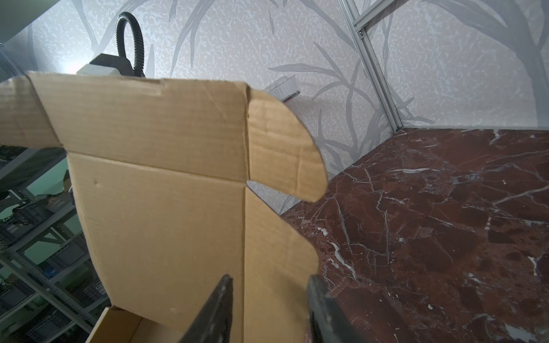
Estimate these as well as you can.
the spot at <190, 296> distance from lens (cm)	16
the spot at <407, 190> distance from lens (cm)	47
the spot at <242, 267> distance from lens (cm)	13
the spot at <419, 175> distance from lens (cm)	49
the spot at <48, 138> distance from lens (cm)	14
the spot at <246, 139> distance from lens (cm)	10
